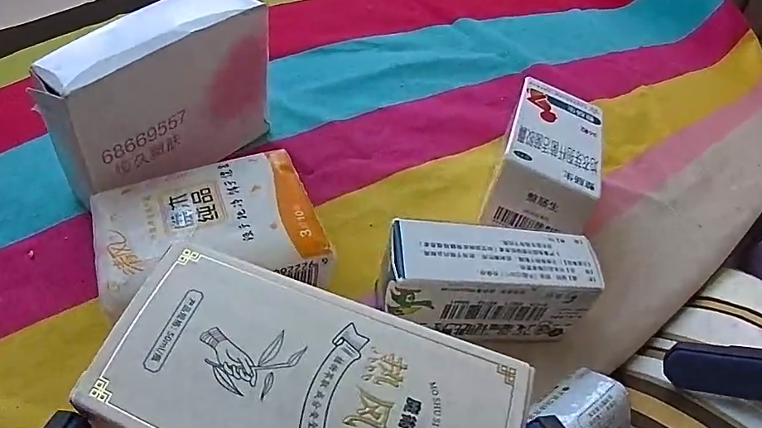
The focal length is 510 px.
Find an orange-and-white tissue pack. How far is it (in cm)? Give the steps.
Pixel: (204, 217)
Edge pixels: (93, 250), (315, 216)
Size in the image = sqrt((315 - 93)**2 + (250 - 216)**2) = 225 px
True size ~ 7.2 cm
Distance = focal length * true size / size in the image = 510 * 7.2 / 225 = 16.3 cm
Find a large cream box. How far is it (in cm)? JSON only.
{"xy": [314, 398], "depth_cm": 10.4}
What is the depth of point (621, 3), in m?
0.396
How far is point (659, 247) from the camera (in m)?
0.205
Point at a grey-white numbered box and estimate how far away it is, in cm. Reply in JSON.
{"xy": [156, 100], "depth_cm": 16.5}
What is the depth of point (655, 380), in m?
0.160
